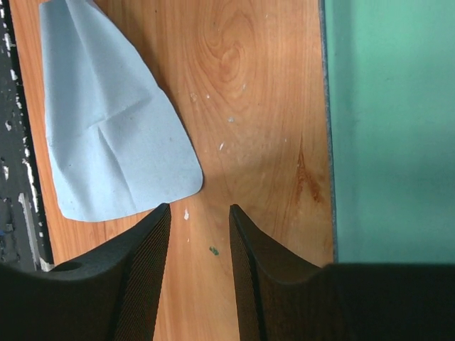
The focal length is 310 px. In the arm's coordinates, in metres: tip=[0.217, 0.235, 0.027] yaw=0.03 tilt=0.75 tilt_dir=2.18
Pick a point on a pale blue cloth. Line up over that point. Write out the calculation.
Pale blue cloth: at (126, 168)
Going straight down, the gripper lands at: (212, 199)
Offset right in the image: about -0.060 m
Offset up in the image: about 0.010 m
Image right, in the arm's axes = (cos(yaw), sin(yaw)) = (cos(0.03), sin(0.03)) = (1.000, 0.030)
Image up, in the arm's axes = (-sin(yaw), cos(yaw)) = (-0.030, 1.000)
Move = offset right * image right + offset up * image up = -0.060 * (1.000, 0.030) + 0.010 * (-0.030, 1.000) = (-0.060, 0.008) m
New position = tip + move = (0.217, 0.235) + (-0.060, 0.008) = (0.157, 0.243) m
Length of the move = sqrt((-0.060)^2 + 0.008^2) = 0.061 m
Already lined up (within 0.02 m)? 0.061 >= 0.02, so no
